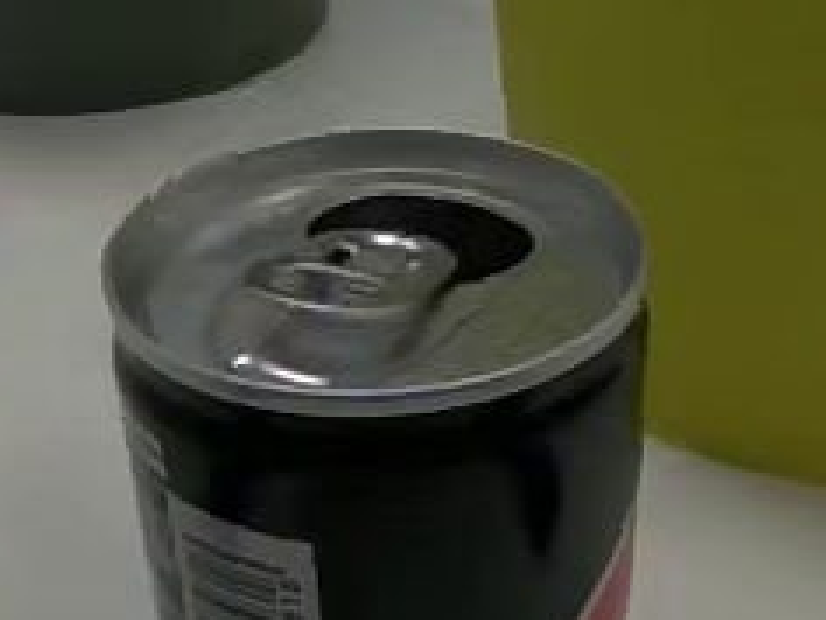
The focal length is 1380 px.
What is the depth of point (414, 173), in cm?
14.6
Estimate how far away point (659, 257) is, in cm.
25.7
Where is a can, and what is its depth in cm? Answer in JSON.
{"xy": [386, 467], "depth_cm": 11.5}
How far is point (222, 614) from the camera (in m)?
0.130
